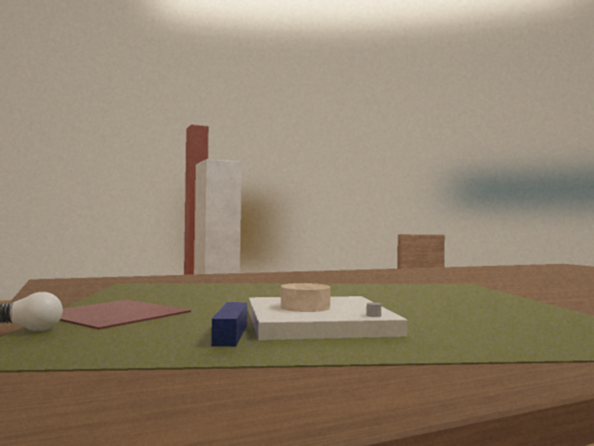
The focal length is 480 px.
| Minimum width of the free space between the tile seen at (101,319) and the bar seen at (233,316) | 71 millimeters |
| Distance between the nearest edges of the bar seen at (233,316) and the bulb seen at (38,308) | 132 millimeters |
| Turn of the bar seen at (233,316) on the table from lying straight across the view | 90° |
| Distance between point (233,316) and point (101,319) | 149 millimeters |
